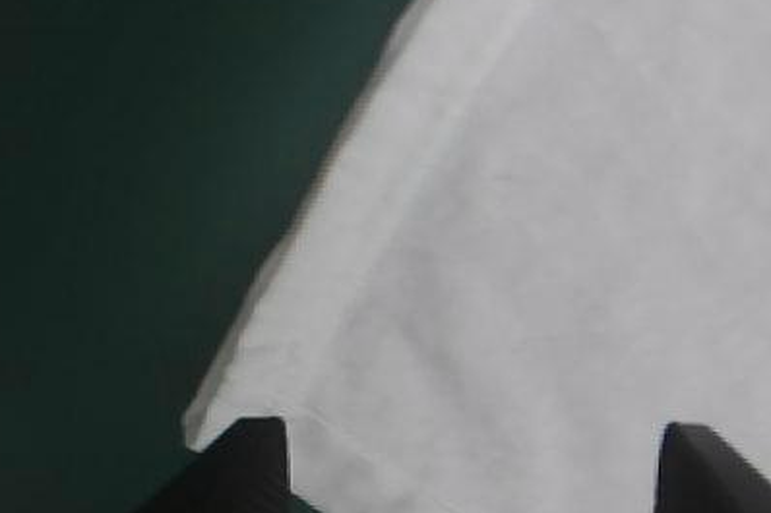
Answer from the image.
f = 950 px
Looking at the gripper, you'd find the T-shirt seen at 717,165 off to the right in this shot.
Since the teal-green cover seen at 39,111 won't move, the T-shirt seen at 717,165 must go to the left in the image to meet it.
